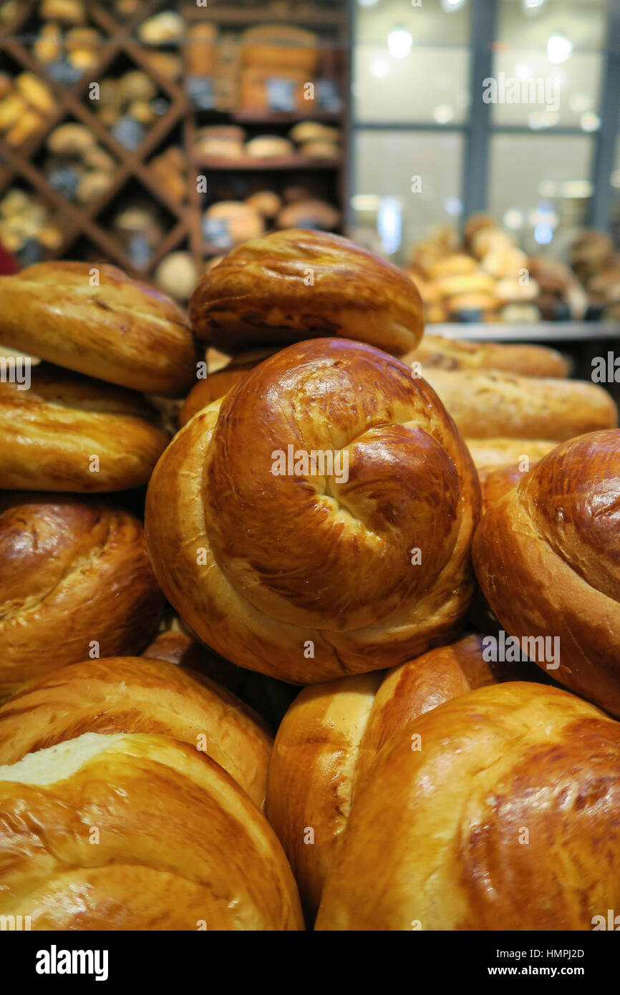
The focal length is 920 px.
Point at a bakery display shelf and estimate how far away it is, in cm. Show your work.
Pixel: (269, 163)
Endpoints: (193, 161), (341, 163)
Span in pixels = √((341 − 193)² + (163 − 161)²) = 148 px
True span ≈ 60.4 cm
Depth = focal length × true span / span in pixels = 920 × 60.4 / 148 = 375.5 cm
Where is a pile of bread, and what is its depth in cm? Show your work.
Pixel: (490, 278)
Endpoints: (409, 260), (586, 298)
Span in pixels = √((586 − 409)² + (298 − 260)²) = 181 px
True span ≈ 78.8 cm
Depth = focal length × true span / span in pixels = 920 × 78.8 / 181 = 400.5 cm
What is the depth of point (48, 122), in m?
3.63
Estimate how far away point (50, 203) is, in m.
3.76
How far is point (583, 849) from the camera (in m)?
1.34
